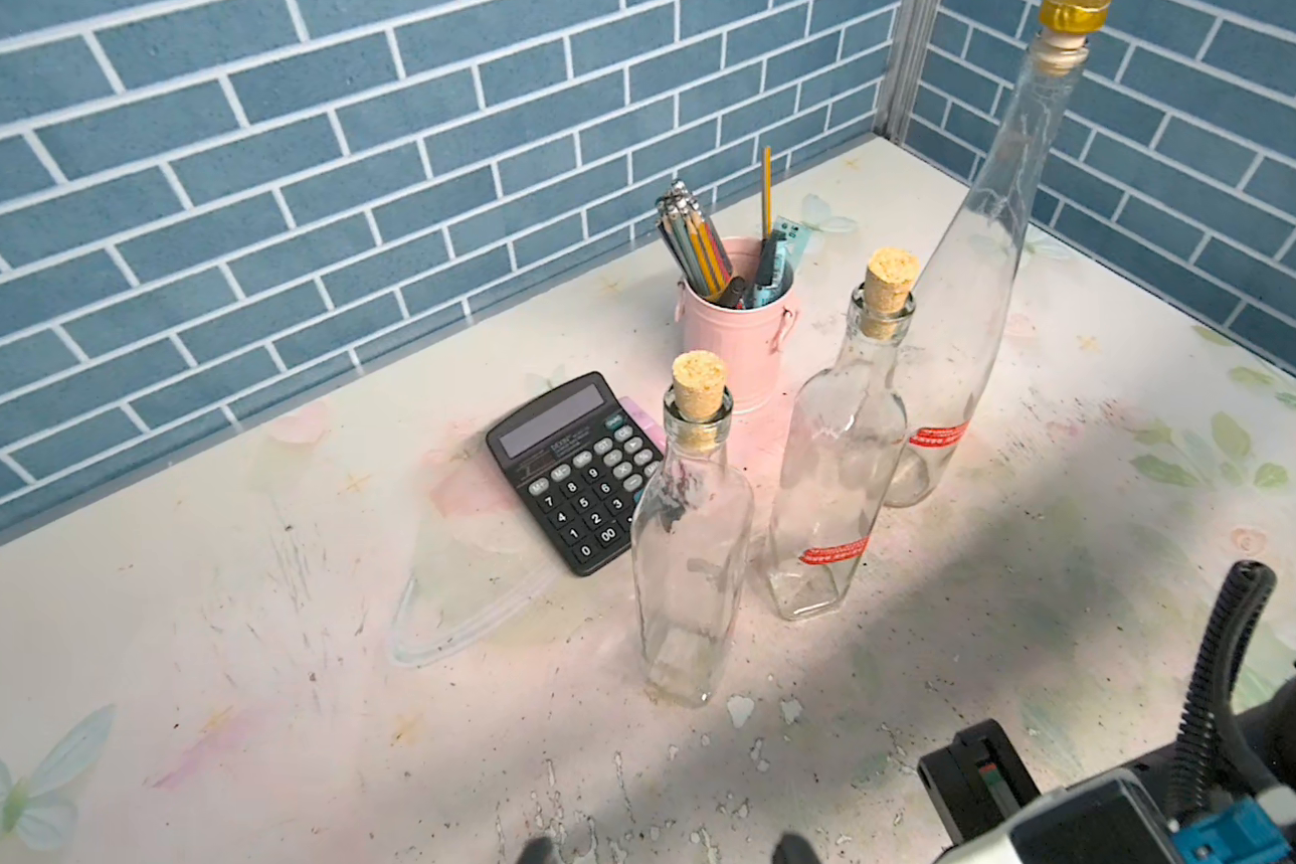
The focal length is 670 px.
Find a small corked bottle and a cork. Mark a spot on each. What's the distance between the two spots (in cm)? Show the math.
Small corked bottle: pixel (698, 501), depth ≈ 32.3 cm
Cork: pixel (698, 366), depth ≈ 28.2 cm
Offset in the image plane ≈ 5.5 cm
Depth offset = 32.3 − 28.2 = 4.1 cm
Straight-line distance = √(offset in the image plane² + depth offset²) = √(5.5² + 4.1²) = 6.9 cm
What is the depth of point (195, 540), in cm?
55.8
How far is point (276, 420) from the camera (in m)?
0.63
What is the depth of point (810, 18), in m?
0.76
